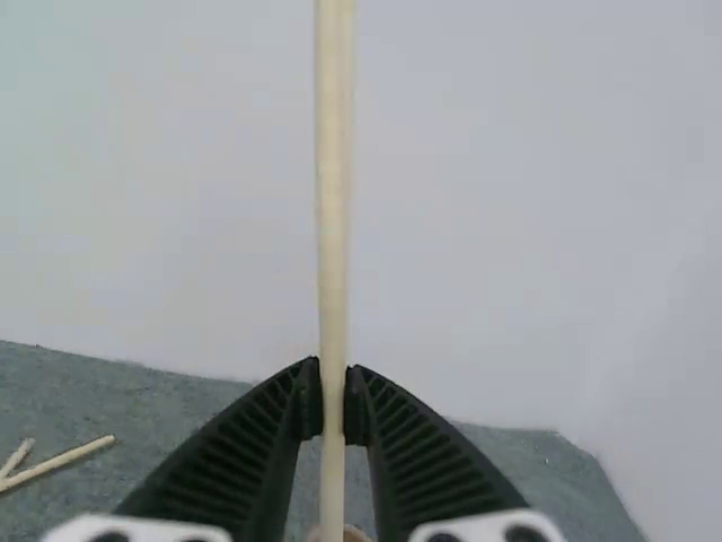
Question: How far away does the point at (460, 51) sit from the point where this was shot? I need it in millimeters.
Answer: The depth is 386 mm.

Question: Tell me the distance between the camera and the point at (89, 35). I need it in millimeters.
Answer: 344 mm or so.

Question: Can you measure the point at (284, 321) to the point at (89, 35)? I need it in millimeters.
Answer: Estimated: 264 mm.

